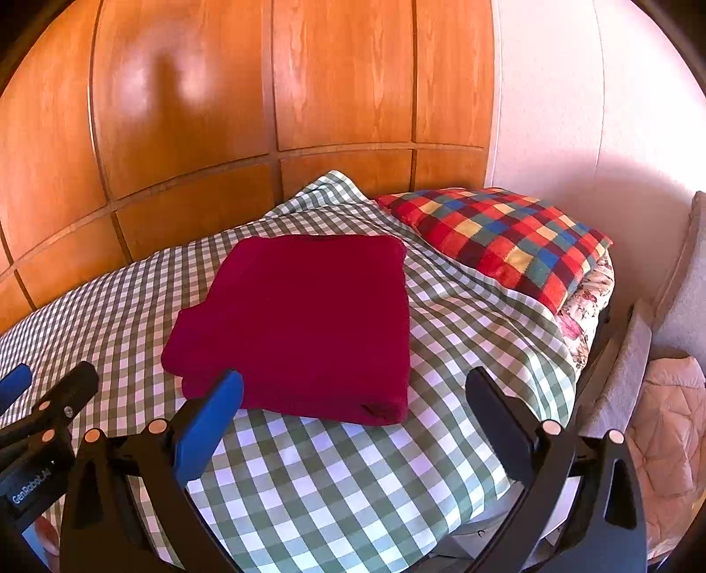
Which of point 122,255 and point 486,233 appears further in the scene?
point 122,255

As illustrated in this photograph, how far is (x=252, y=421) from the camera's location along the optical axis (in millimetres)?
212

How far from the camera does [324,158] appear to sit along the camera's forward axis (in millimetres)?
606

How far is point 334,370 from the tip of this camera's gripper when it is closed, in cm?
7.6

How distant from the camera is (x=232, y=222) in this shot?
586mm

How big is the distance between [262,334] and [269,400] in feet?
0.183

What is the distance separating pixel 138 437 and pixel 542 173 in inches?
42.55

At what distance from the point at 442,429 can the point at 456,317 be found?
158 mm

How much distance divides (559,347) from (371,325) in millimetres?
238

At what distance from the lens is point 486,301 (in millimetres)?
357

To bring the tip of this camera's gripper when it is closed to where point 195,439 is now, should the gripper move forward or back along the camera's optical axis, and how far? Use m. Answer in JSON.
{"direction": "back", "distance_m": 0.063}

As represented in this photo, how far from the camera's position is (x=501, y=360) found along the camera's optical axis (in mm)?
257

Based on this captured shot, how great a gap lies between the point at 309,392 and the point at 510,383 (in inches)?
7.86

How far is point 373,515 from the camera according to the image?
0.154 meters

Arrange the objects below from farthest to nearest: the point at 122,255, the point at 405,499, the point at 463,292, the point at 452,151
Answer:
the point at 452,151
the point at 122,255
the point at 463,292
the point at 405,499

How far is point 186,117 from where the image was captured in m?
0.396

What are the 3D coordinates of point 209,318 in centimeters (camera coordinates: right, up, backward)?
(-12.8, -1.9, -22.0)

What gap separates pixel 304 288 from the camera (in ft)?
0.869

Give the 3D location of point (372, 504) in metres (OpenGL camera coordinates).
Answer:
(0.016, -0.157, -0.161)

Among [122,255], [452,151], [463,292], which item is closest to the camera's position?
[463,292]

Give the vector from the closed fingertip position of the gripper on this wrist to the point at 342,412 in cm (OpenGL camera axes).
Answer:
(-0.8, -5.6, -7.5)

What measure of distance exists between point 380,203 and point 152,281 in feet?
1.628

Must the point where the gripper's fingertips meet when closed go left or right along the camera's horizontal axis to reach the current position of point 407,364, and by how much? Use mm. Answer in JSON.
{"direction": "right", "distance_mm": 45}

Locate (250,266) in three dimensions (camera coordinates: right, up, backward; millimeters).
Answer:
(-116, 36, -295)

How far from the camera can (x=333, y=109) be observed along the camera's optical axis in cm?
53.8

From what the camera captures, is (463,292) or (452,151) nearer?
(463,292)

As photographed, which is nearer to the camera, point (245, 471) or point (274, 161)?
point (245, 471)
